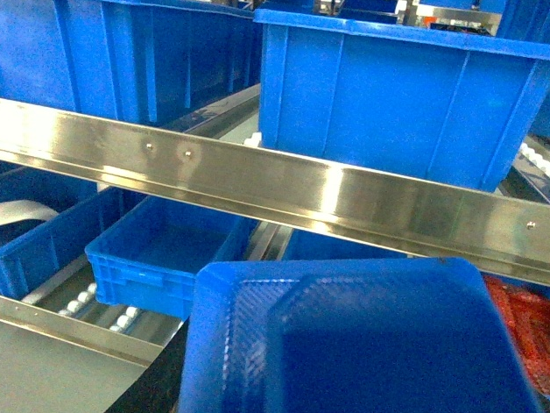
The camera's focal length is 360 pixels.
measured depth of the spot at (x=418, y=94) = 15.7 inches
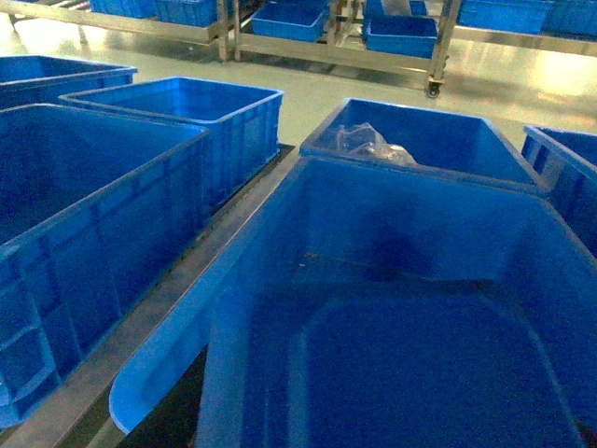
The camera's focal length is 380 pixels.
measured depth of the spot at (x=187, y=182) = 21.6 inches
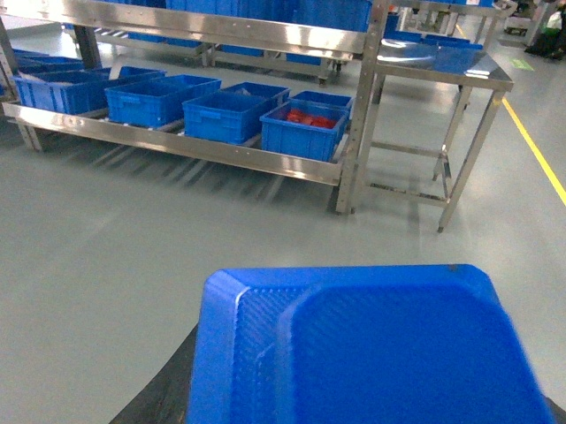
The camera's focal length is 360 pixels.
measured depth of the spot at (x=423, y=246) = 68.7 inches
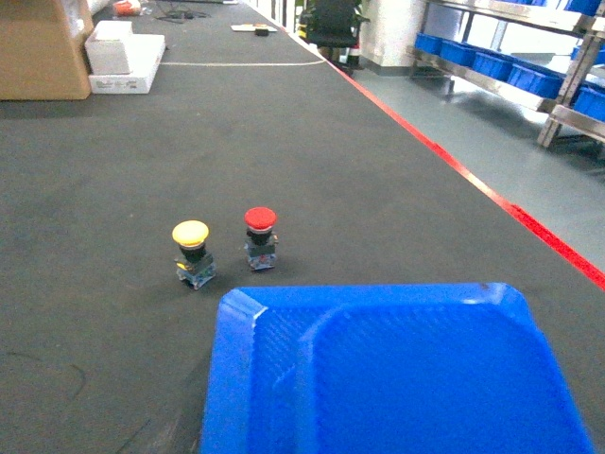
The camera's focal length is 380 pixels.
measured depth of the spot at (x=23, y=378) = 14.2 inches
